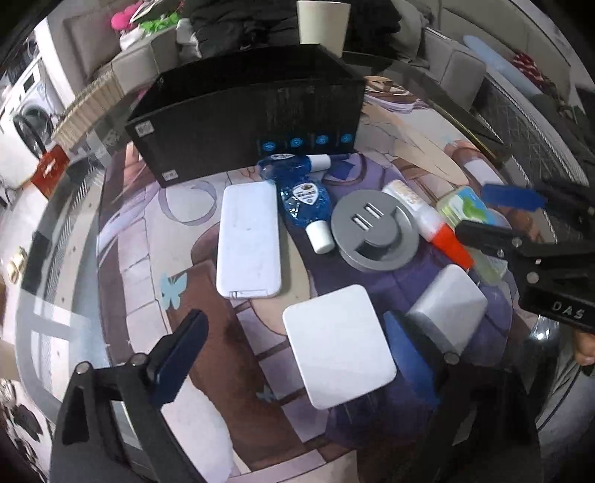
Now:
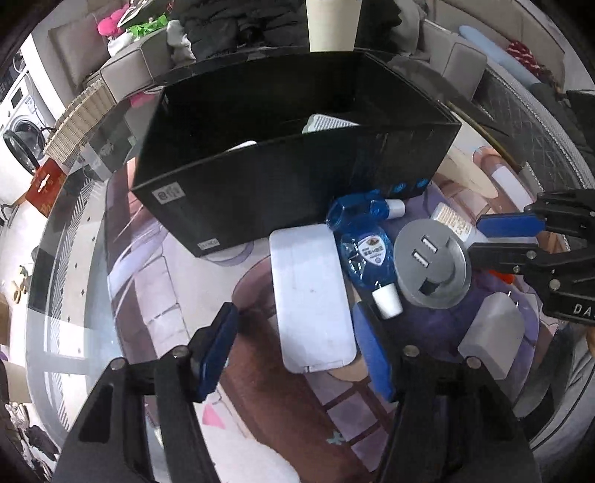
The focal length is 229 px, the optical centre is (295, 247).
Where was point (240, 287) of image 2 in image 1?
[199, 242]
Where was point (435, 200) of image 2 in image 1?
[391, 177]
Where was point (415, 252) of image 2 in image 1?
[356, 216]
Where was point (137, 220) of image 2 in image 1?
[128, 190]
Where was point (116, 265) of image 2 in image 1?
[106, 227]
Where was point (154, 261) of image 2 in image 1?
[136, 222]
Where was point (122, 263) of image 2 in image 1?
[110, 225]
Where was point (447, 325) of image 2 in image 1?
[394, 294]
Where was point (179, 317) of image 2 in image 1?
[148, 266]
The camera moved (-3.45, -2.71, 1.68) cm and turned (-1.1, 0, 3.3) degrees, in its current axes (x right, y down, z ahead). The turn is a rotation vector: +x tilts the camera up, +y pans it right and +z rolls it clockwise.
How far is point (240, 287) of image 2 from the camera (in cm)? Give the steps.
Same point in image 1: (199, 242)
Lens distortion: too large to triangulate
Depth ≈ 13.5 cm
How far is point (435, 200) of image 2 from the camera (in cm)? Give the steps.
Same point in image 1: (391, 177)
Lens distortion: too large to triangulate
Depth ≈ 15.9 cm
